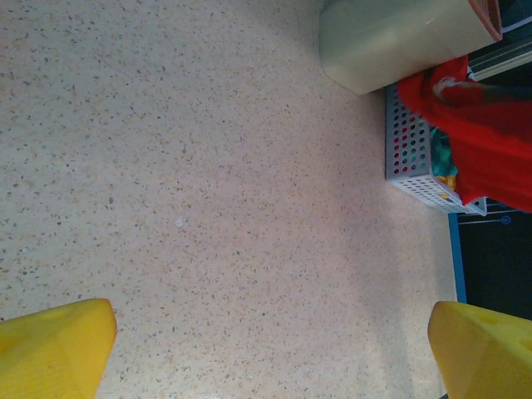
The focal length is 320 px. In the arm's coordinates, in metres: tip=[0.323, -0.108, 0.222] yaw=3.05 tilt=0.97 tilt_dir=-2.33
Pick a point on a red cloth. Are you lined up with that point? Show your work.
Red cloth: at (490, 135)
Spot straight below the gripper: (88, 290)
Error right in the image ≈ 0.400 m
Error up in the image ≈ 0.188 m
Image right, in the arm's axes = (cos(yaw), sin(yaw)) = (cos(3.05), sin(3.05)) = (-0.996, 0.091)
Image up, in the arm's axes = (-sin(yaw), cos(yaw)) = (-0.091, -0.996)
Move = error right × image right + error up × image up = 0.400 × (-0.996, 0.091) + 0.188 × (-0.091, -0.996) = (-0.416, -0.151) m
Target = tip + move = (0.323, -0.108) + (-0.416, -0.151) = (-0.093, -0.259) m
Length of the move = √((-0.416)² + (-0.151)²) = 0.443 m
Lined up (within 0.02 m)? 0.443 ≥ 0.02, so no
